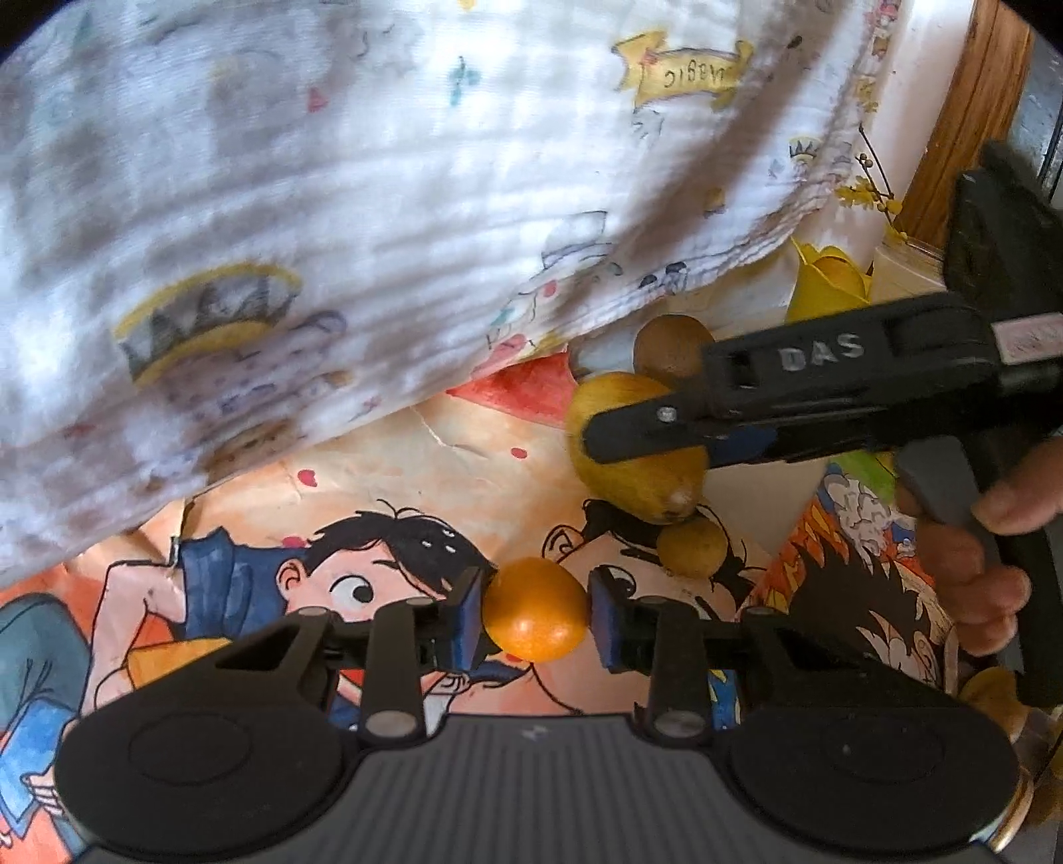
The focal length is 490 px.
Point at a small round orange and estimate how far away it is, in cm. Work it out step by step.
Pixel: (537, 613)
Opposite edges: (516, 656), (556, 563)
Size in pixels = √((556 - 516)² + (656 - 563)²) = 101 px
Physical size ≈ 2.9 cm
Distance from the camera = focal length · physical size / size in pixels = 490 · 2.9 / 101 = 14.1 cm
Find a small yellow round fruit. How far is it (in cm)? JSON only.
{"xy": [691, 550], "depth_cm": 18.8}
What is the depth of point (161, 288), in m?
0.062
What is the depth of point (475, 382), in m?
0.223
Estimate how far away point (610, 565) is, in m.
0.194
